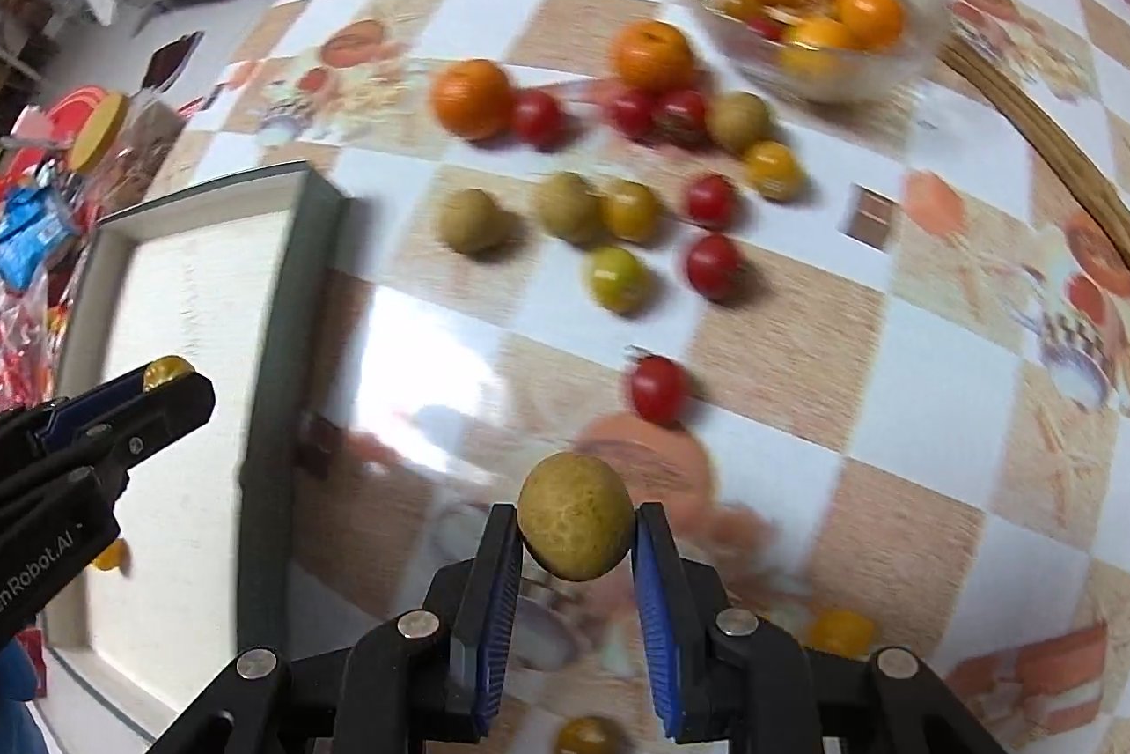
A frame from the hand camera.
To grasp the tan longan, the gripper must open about 24 mm.
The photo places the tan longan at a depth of 106 mm.
